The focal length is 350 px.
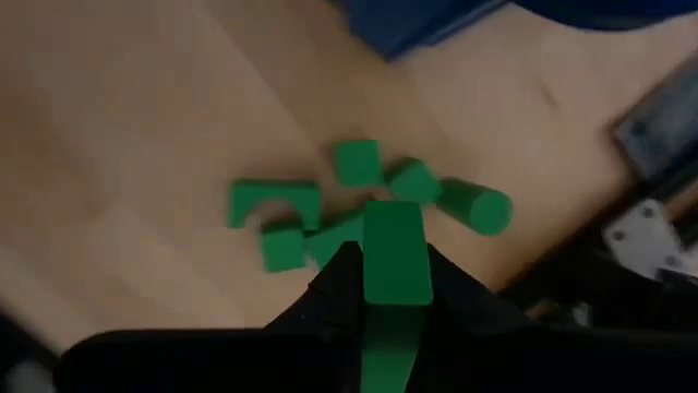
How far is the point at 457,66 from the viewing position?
0.854 feet

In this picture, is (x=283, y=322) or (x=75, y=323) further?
(x=75, y=323)

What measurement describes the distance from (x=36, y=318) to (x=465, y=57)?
1.212ft

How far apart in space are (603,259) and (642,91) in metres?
0.141

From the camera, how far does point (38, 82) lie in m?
0.228

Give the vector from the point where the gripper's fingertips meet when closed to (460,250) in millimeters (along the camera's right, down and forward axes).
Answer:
(80, 25, 183)

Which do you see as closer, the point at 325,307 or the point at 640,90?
the point at 325,307

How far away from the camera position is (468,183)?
252 mm

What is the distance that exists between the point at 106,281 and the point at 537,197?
342mm

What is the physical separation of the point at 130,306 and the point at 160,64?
0.584 feet

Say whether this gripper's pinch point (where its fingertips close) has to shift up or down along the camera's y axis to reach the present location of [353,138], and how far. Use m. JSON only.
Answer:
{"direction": "up", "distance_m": 0.063}

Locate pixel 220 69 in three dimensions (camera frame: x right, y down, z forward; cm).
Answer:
(-8.9, -8.8, 24.0)

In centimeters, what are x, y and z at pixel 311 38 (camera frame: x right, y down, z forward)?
(-2.8, -11.0, 24.4)

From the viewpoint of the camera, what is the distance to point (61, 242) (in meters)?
0.249

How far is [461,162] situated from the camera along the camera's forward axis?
0.277 meters

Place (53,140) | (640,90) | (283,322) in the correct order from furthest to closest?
(640,90) > (53,140) > (283,322)

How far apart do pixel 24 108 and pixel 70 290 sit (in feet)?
0.426

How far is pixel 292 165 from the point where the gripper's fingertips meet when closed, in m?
0.166

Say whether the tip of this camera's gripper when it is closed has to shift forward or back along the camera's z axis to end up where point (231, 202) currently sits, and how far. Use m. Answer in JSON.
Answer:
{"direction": "forward", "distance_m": 0.120}

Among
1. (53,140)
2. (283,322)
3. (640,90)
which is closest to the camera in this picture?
(283,322)

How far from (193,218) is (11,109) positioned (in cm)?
13.3

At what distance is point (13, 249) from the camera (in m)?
0.246

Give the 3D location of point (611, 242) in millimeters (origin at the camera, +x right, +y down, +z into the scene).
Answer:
(211, 36, 284)

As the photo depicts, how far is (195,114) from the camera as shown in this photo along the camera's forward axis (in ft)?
0.801

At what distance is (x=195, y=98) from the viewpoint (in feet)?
0.794

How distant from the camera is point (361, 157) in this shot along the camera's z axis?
0.237 metres

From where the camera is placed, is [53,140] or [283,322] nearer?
[283,322]
